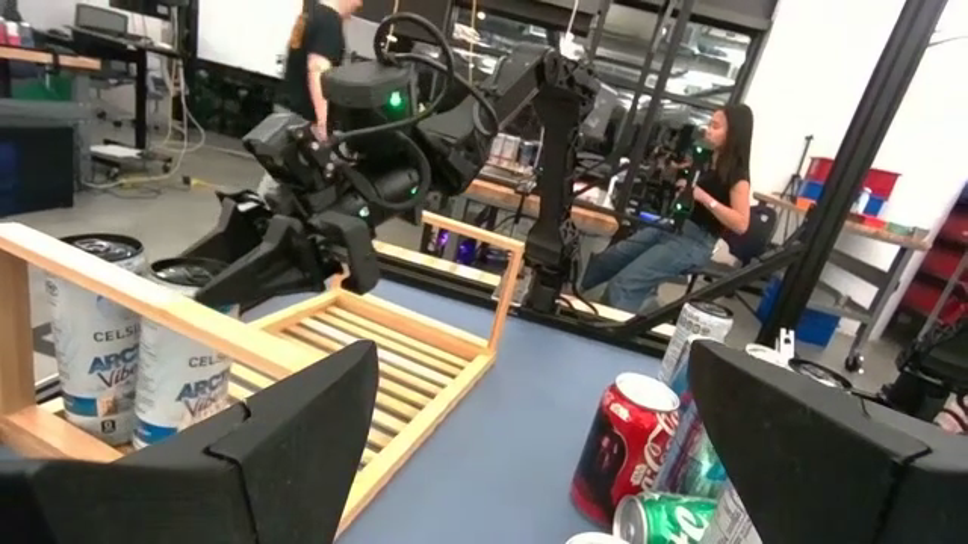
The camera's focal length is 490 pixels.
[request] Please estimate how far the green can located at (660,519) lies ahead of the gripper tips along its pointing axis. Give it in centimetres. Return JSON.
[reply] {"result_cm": 19.1}
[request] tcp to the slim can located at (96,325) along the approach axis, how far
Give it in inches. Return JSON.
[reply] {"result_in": 7.7}
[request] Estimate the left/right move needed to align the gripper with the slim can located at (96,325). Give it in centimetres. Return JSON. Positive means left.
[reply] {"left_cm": 27.4}
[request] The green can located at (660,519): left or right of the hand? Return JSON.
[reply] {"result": "right"}
